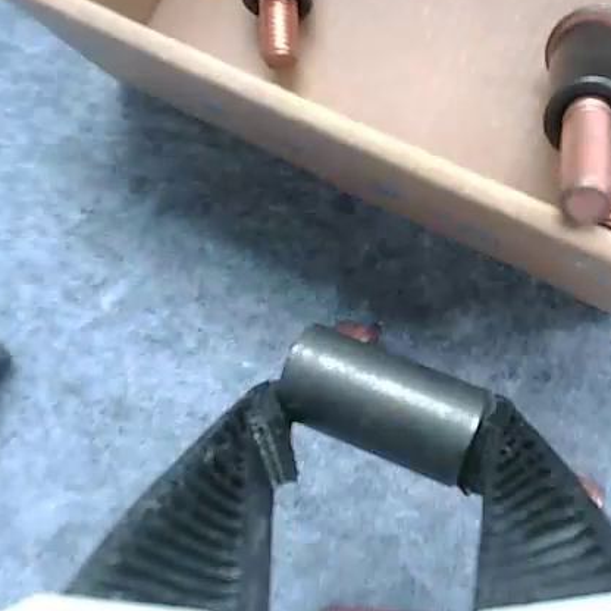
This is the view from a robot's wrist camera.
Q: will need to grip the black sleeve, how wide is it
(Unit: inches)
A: Close to 0.7 inches.
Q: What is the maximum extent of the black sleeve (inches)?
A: It's 1.4 inches long.
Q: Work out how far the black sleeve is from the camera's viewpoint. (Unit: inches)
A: 4.4 inches or so.
